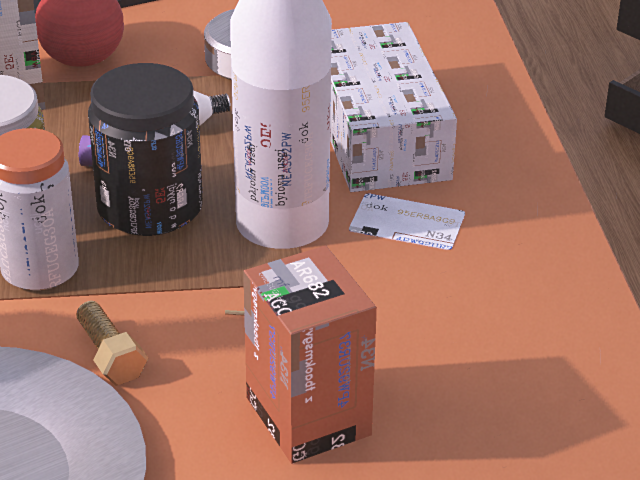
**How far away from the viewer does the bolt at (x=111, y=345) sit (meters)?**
Looking through the camera, the bolt at (x=111, y=345) is about 1.16 meters away.

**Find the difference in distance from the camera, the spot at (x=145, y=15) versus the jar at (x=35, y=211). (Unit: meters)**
The front-to-back separation from the jar at (x=35, y=211) back to the spot at (x=145, y=15) is 0.39 meters.

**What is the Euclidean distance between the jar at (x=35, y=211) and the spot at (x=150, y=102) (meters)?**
The Euclidean distance from the jar at (x=35, y=211) to the spot at (x=150, y=102) measures 0.13 meters.

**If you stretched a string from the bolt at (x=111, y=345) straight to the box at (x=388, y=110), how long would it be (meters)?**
The distance of the bolt at (x=111, y=345) from the box at (x=388, y=110) is about 0.33 meters.

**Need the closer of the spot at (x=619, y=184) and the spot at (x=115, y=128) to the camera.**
From the camera's viewpoint, the closer of the spot at (x=619, y=184) and the spot at (x=115, y=128) is the spot at (x=115, y=128).

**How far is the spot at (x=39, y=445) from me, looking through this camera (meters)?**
In camera coordinates, the spot at (x=39, y=445) has a depth of 1.12 meters.

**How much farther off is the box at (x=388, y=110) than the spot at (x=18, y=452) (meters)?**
Along the optical axis, the box at (x=388, y=110) is offset behind the spot at (x=18, y=452) by 0.23 meters.

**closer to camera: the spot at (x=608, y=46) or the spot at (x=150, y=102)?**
The spot at (x=608, y=46) and the spot at (x=150, y=102) differ in depth, and the closer of them is the spot at (x=150, y=102).

